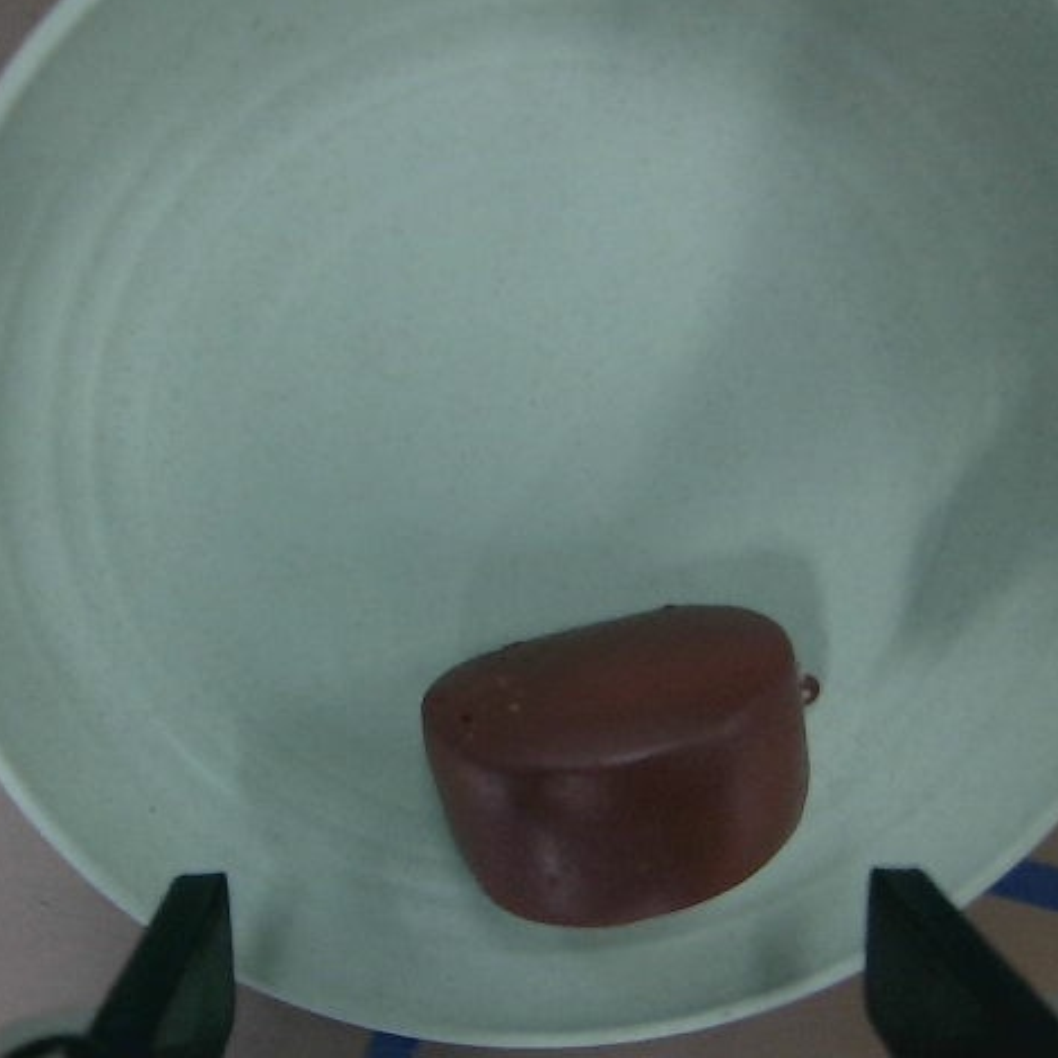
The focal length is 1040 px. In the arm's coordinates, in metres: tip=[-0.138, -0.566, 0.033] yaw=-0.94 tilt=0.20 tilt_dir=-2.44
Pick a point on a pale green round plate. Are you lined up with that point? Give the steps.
Pale green round plate: pixel (372, 332)
Where the gripper would land: (540, 888)
Offset right in the image ~ -0.024 m
Offset up in the image ~ 0.082 m
Image right, in the arm's axes = (cos(yaw), sin(yaw)) = (cos(-0.94), sin(-0.94)) = (0.590, -0.808)
Image up, in the arm's axes = (-sin(yaw), cos(yaw)) = (0.808, 0.590)
Move = offset right * image right + offset up * image up = -0.024 * (0.590, -0.808) + 0.082 * (0.808, 0.590) = (0.052, 0.068) m
Goal = tip + move = (-0.138, -0.566) + (0.052, 0.068) = (-0.086, -0.498) m
Length of the move = sqrt(0.052**2 + 0.068**2) = 0.086 m
Lined up (within 0.02 m)? 0.086 >= 0.02, so no
